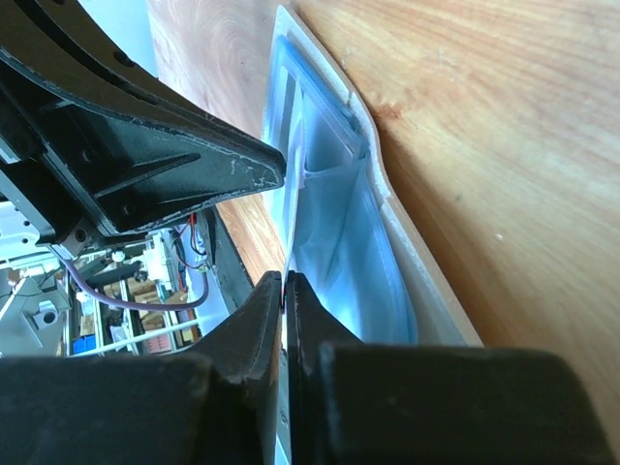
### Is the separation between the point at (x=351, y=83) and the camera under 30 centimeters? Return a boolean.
True

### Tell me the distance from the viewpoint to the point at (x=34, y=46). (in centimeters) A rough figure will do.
About 14 centimeters

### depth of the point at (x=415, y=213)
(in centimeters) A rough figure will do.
About 12 centimeters

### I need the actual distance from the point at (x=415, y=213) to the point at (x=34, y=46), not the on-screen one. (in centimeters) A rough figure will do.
About 14 centimeters

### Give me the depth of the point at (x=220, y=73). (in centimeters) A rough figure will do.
About 29 centimeters

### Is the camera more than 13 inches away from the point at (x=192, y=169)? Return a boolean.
False

